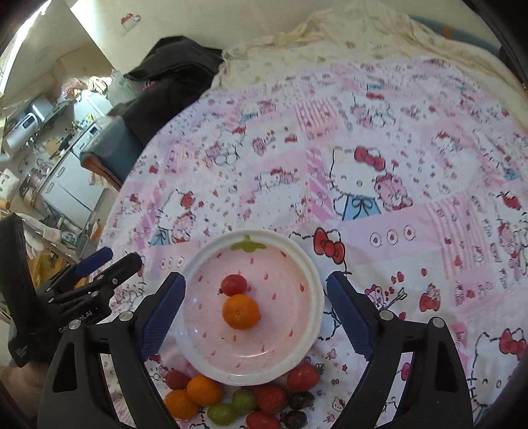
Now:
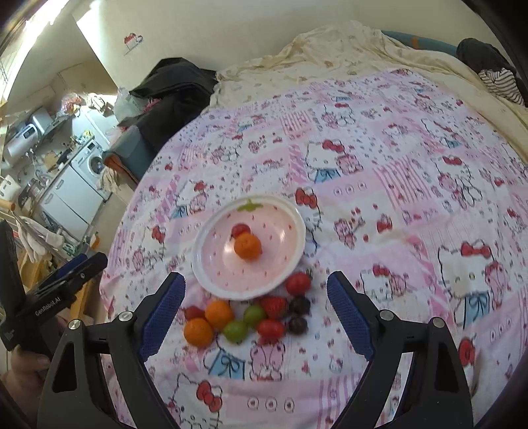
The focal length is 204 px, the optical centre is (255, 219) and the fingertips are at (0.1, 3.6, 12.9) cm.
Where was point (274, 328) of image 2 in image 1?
[266, 422]
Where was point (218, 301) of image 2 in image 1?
[203, 375]
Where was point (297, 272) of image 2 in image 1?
[304, 362]
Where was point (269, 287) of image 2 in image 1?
[265, 376]
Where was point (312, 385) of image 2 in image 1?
out of view
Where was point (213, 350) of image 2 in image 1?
[197, 426]
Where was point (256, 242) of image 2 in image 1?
[252, 308]
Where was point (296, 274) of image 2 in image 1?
[302, 365]
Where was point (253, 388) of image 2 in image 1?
out of view
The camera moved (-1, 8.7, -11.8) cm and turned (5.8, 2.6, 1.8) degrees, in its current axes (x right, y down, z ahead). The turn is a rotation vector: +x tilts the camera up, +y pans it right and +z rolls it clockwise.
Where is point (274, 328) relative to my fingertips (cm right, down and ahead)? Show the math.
Same point in image 1: (266, 422)
Lens distortion: too large to triangulate
Estimated depth ≈ 21.7 cm
Right of the camera ≈ 2.2 cm
Down from the camera ≈ 13.0 cm
From the fingertips = (right, down, depth) - fingertips = (2.2, 13.0, 21.7) - (0.1, 3.6, 12.9) = (2.1, 9.4, 8.8) cm
Between the fingers? no
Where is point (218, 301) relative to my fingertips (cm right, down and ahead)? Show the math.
Same point in image 1: (203, 375)
Lens distortion: too large to triangulate
Estimated depth ≈ 27.0 cm
Right of the camera ≈ -5.3 cm
Down from the camera ≈ 11.6 cm
From the fingertips = (right, down, depth) - fingertips = (-5.3, 11.6, 27.0) - (0.1, 3.6, 12.9) = (-5.4, 8.0, 14.1) cm
Between the fingers? no
